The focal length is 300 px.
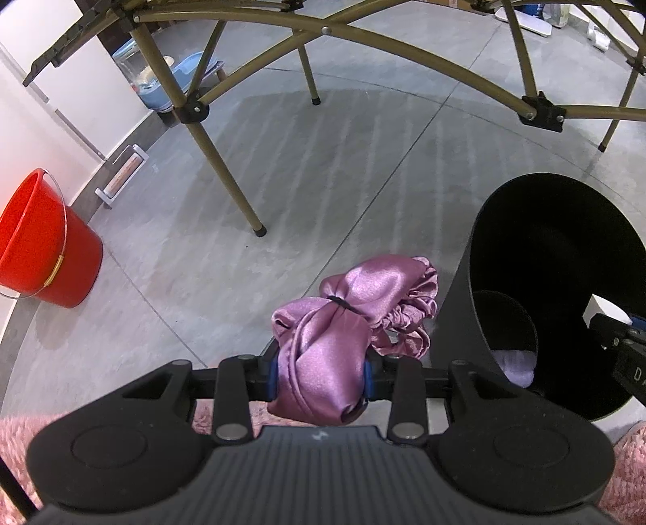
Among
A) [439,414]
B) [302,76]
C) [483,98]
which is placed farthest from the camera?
[302,76]

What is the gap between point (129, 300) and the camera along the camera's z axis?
0.609m

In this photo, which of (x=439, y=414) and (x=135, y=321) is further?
(x=135, y=321)

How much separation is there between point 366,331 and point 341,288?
0.028 meters

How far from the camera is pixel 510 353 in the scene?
0.368 metres

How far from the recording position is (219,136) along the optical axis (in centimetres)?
77.8

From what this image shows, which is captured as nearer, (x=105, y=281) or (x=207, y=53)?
(x=207, y=53)

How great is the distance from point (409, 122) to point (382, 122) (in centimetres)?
6.7

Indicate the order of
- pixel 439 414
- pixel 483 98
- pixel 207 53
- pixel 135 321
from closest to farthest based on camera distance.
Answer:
pixel 207 53, pixel 439 414, pixel 135 321, pixel 483 98

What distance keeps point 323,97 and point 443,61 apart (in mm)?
648

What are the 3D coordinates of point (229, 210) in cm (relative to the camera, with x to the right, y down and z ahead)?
(-20.4, -13.4, 64.3)

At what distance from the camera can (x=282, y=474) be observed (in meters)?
0.047

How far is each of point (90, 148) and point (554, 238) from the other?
3.696ft

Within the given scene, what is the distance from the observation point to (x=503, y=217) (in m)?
0.261

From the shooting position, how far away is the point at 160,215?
0.695 metres

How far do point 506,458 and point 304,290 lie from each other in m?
0.489

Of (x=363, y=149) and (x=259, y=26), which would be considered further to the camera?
(x=259, y=26)

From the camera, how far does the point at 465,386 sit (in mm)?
77

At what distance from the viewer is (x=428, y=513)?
0.036m

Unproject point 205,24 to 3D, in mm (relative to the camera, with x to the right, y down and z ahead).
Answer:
(-856, -1820, 1550)

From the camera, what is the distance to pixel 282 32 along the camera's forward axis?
1.072 m

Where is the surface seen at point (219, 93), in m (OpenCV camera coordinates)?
(-0.117, -0.203, 0.291)

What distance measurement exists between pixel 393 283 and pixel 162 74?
0.340 meters
